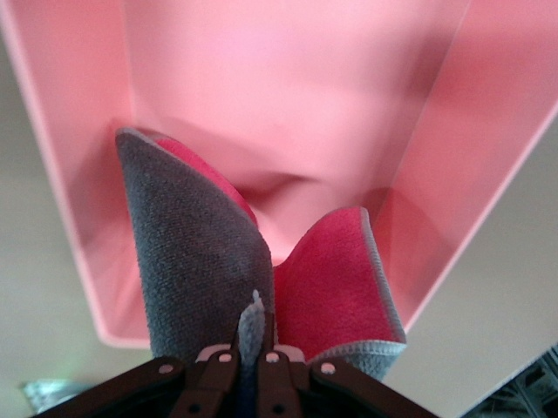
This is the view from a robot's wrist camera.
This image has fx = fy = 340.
Input: Distance of the cloth at 193,252 from the lens? Measure in inches.
Output: 6.7 inches.
Input: If I'm looking through this camera, how far away is the surface at 438,23? Measure in inches.
Output: 8.7 inches.
Input: What's farther from the viewpoint: the surface at 412,347 or the pink bin at 462,157?
Output: The surface at 412,347.
Input: Based on this photo, what's the distance between the cloth at 193,252 and the pink bin at 462,157? Measure in inches.
Output: 6.9 inches.
Input: Which one's further back, the surface at 466,146 or the surface at 429,109?
Output: The surface at 429,109.
